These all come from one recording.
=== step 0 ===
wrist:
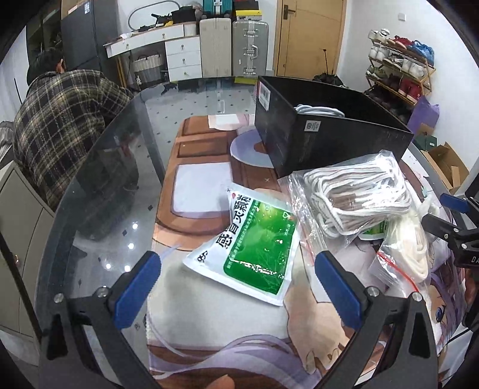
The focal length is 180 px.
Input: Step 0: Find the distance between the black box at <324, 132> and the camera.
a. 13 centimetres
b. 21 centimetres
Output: a
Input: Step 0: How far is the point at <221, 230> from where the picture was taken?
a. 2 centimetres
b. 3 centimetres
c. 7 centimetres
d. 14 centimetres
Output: d
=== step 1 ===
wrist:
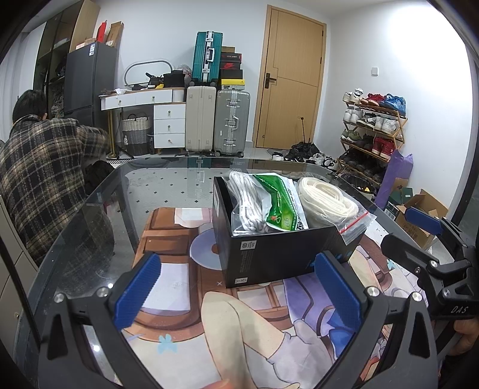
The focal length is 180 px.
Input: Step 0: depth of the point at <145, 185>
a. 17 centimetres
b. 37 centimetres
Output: a
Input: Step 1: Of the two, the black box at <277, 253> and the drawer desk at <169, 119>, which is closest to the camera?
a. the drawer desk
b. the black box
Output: b
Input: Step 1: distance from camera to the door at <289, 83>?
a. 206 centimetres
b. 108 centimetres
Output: a
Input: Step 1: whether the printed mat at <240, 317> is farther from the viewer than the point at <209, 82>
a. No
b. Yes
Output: a
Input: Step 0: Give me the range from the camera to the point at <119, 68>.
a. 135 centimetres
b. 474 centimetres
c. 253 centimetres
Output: a
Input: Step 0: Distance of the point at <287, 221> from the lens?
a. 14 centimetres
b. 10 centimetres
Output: a
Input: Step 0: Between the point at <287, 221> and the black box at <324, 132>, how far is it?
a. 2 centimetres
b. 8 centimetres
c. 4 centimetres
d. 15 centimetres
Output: b
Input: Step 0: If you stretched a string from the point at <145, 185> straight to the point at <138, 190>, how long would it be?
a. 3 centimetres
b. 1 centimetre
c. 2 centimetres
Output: b
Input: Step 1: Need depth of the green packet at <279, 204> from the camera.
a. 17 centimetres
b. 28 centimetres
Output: a
